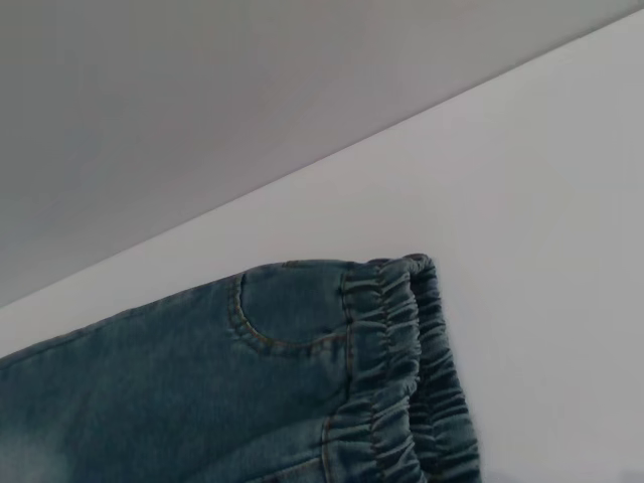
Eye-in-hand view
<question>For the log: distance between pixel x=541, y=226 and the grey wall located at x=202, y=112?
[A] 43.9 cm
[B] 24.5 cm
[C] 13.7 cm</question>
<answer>B</answer>
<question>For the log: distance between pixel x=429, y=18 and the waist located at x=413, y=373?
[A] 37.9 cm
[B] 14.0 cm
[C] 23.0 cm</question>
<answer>C</answer>
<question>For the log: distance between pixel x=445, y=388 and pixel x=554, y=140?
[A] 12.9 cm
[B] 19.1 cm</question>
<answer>B</answer>
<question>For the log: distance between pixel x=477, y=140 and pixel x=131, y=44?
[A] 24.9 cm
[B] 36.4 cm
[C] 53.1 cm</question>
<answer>A</answer>
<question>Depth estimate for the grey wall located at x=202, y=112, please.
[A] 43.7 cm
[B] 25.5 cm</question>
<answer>A</answer>
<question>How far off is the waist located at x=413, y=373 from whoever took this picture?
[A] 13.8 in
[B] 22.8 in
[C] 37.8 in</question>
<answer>A</answer>
